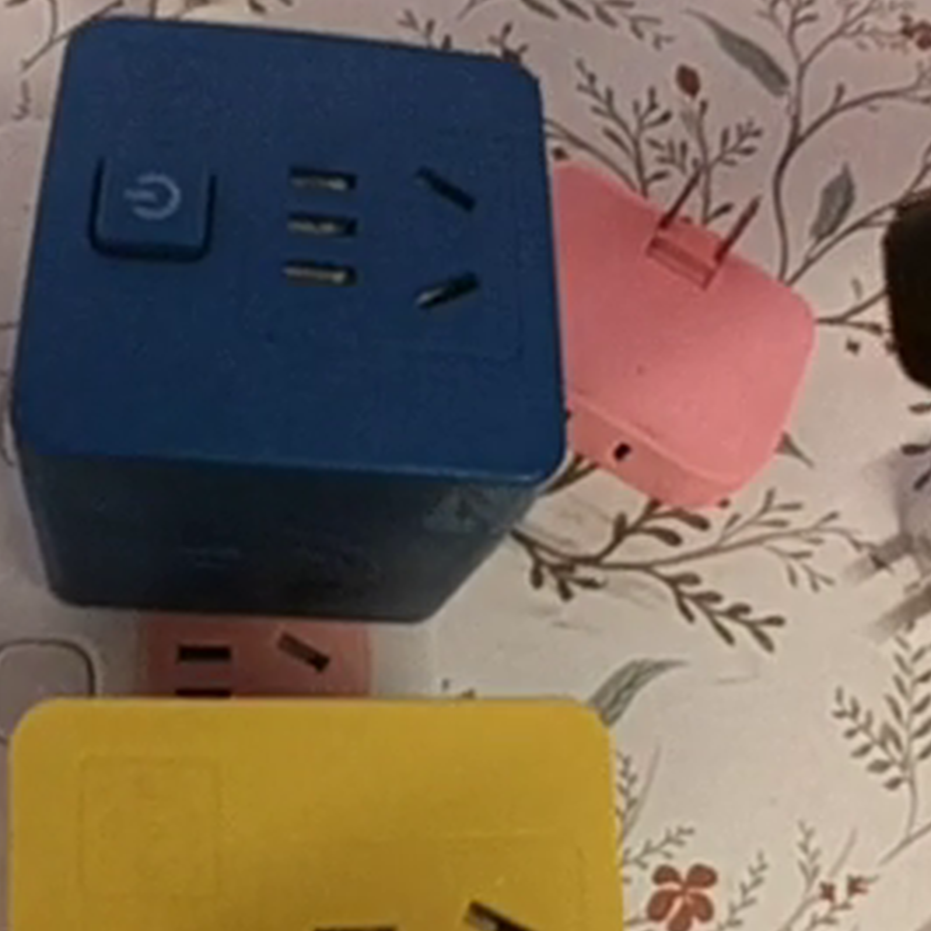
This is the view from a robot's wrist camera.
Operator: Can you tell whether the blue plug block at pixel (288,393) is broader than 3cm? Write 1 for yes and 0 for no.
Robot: 1
